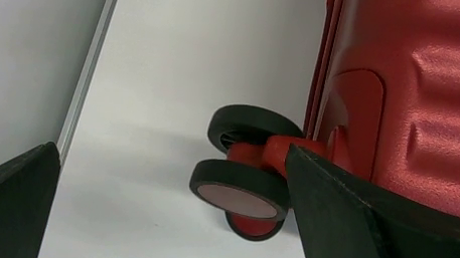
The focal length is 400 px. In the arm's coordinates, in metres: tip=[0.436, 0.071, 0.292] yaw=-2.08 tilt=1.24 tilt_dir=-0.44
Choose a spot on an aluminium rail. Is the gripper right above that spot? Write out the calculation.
Aluminium rail: at (100, 34)
Where the gripper would land: (233, 214)
Offset right in the image ≈ -0.164 m
Offset up in the image ≈ 0.232 m
Image right, in the arm's axes = (cos(yaw), sin(yaw)) = (cos(-2.08), sin(-2.08)) = (-0.487, -0.873)
Image up, in the arm's axes = (-sin(yaw), cos(yaw)) = (0.873, -0.487)
Move = offset right * image right + offset up * image up = -0.164 * (-0.487, -0.873) + 0.232 * (0.873, -0.487) = (0.282, 0.030) m
Goal = tip + move = (0.436, 0.071) + (0.282, 0.030) = (0.718, 0.101) m
Length of the move = sqrt(0.282^2 + 0.030^2) = 0.284 m
Lined up (within 0.02 m)? 0.284 >= 0.02, so no
